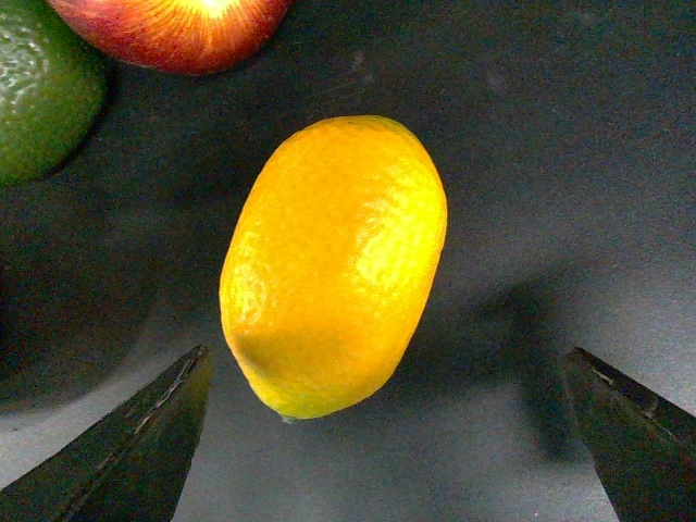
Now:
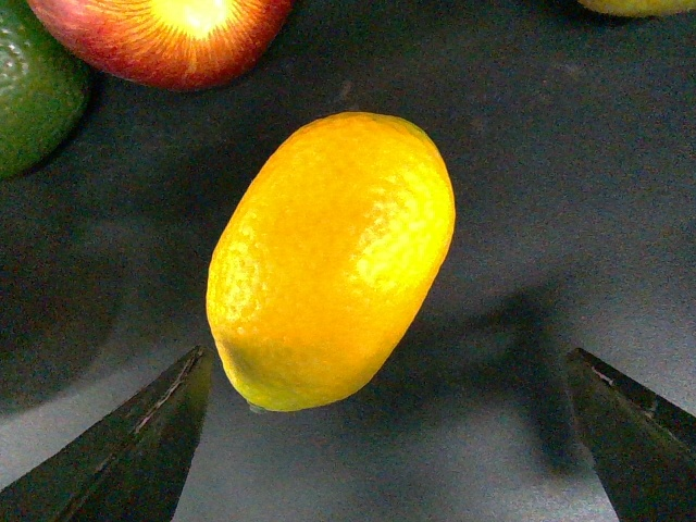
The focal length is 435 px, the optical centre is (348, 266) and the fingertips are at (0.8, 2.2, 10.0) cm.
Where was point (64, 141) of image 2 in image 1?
[85, 138]
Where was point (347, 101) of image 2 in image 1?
[360, 72]
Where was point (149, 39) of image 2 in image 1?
[166, 21]
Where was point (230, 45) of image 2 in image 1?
[243, 22]
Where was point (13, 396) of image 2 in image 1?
[56, 389]
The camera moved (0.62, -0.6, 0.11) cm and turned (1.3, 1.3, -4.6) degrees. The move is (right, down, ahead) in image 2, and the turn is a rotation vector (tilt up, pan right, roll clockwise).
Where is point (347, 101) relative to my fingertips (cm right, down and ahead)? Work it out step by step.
In image 1: (360, 72)
Lens distortion: small
Corrected for the turn = (360, 72) rotated by (-1.3, -1.3, 4.6) degrees = (365, 85)
Parallax in x = 365 - 347 = 18 px
Pixels from centre = 365 - 348 = 17 px
Depth = (focal length × move right - pixels from centre × move ahead) / parallax = (435 × 0.62 - 17 × 0.11) / 18 = (269.7 - 1.87) / 18 = 267.83 / 18 = 14.9 cm
Right of the camera = (x - centre x) × depth / focal length = (347 - 348) × 14.9 / 435 = 0.0 cm
Down from the camera = (y - centre y) × depth / focal length = (101 - 266) × 14.9 / 435 = -5.7 cm
From the fingertips = (right, down, depth) - fingertips = (0.0, -5.7, 14.9) - (0.8, 2.2, 10.0) = (-0.8, -7.9, 4.9) cm
Between the fingers? no
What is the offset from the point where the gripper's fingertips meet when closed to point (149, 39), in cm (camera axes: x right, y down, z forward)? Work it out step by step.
In image 1: (166, 21)
Lens distortion: small
Corrected for the turn = (166, 21) rotated by (-1.3, -1.3, 4.6) degrees = (177, 18)
Parallax in x = 177 - 149 = 28 px
Pixels from centre = 177 - 348 = -171 px
Depth = (focal length × move right - pixels from centre × move ahead) / parallax = (435 × 0.62 - (-171) × 0.11) / 28 = (269.7 - (-18.81)) / 28 = 288.51 / 28 = 10.3 cm
Right of the camera = (x - centre x) × depth / focal length = (149 - 348) × 10.3 / 435 = -4.7 cm
Down from the camera = (y - centre y) × depth / focal length = (39 - 266) × 10.3 / 435 = -5.4 cm
From the fingertips = (right, down, depth) - fingertips = (-4.7, -5.4, 10.3) - (0.8, 2.2, 10.0) = (-5.5, -7.6, 0.3) cm
Between the fingers? no
